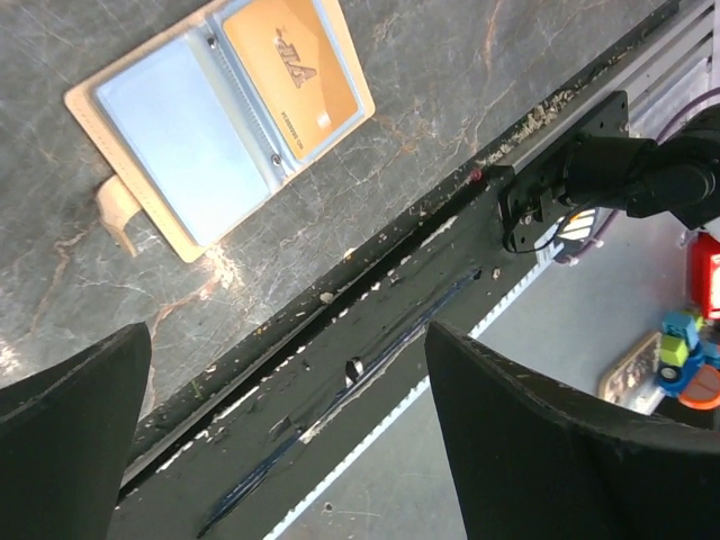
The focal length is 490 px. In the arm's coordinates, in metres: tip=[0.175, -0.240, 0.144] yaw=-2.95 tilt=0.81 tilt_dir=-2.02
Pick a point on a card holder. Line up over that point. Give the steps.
Card holder: at (224, 106)
Where the gripper would land: (151, 250)
Offset right in the image ≈ 0.041 m
Offset up in the image ≈ 0.075 m
Image right, in the arm's axes = (cos(yaw), sin(yaw)) = (cos(-2.95), sin(-2.95)) = (-0.982, -0.190)
Image up, in the arm's axes = (-sin(yaw), cos(yaw)) = (0.190, -0.982)
Move = offset right × image right + offset up × image up = 0.041 × (-0.982, -0.190) + 0.075 × (0.190, -0.982) = (-0.026, -0.081) m
New position = tip + move = (0.175, -0.240) + (-0.026, -0.081) = (0.149, -0.321) m
Distance to move = √((-0.026)² + (-0.081)²) = 0.085 m
Already lined up (within 0.02 m)? 0.085 ≥ 0.02, so no
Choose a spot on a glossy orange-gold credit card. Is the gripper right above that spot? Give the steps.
Glossy orange-gold credit card: at (273, 30)
Where the gripper would land: (151, 250)
Offset right in the image ≈ 0.071 m
Offset up in the image ≈ 0.115 m
Image right, in the arm's axes = (cos(yaw), sin(yaw)) = (cos(-2.95), sin(-2.95)) = (-0.982, -0.190)
Image up, in the arm's axes = (-sin(yaw), cos(yaw)) = (0.190, -0.982)
Move = offset right × image right + offset up × image up = 0.071 × (-0.982, -0.190) + 0.115 × (0.190, -0.982) = (-0.048, -0.126) m
New position = tip + move = (0.175, -0.240) + (-0.048, -0.126) = (0.127, -0.366) m
Distance to move = √((-0.048)² + (-0.126)²) = 0.135 m
Lined up (within 0.02 m)? 0.135 ≥ 0.02, so no
